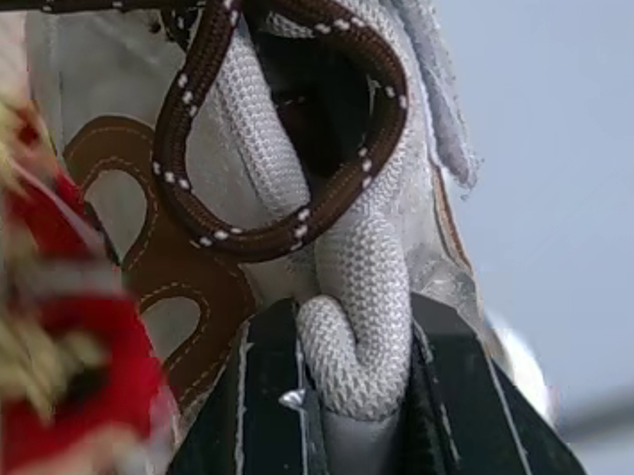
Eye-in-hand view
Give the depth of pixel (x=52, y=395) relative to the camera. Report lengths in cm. 20.8
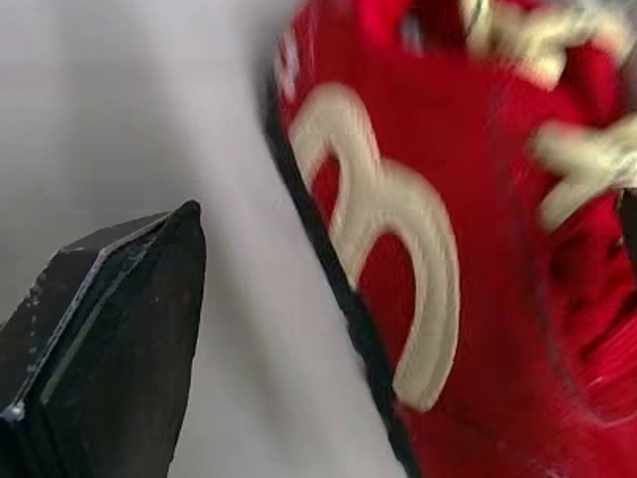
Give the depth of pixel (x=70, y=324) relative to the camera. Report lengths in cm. 6.5
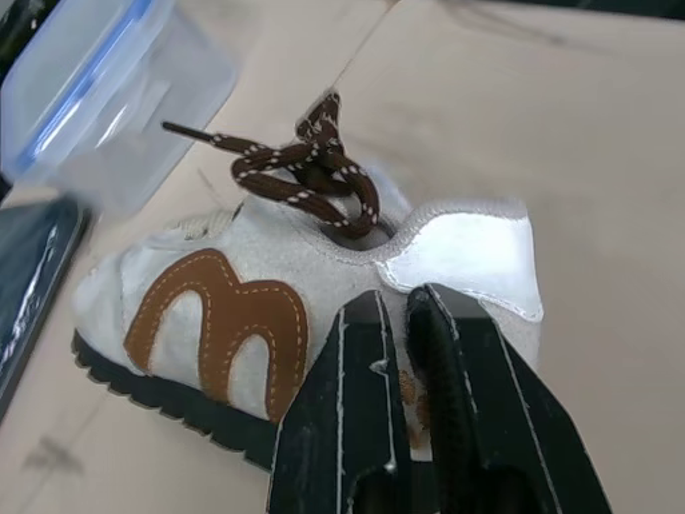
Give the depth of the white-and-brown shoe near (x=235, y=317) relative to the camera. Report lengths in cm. 12.5
